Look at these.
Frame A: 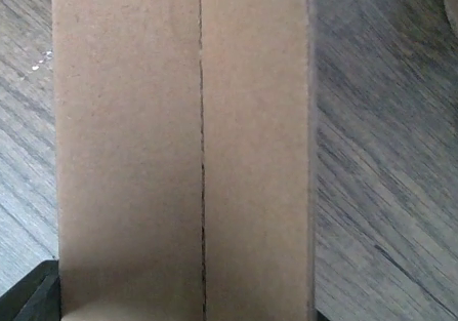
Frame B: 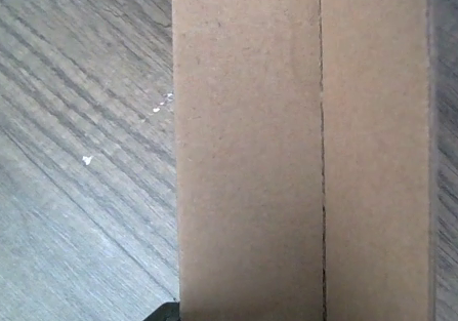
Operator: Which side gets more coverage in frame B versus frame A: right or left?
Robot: left
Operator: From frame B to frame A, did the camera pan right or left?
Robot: right
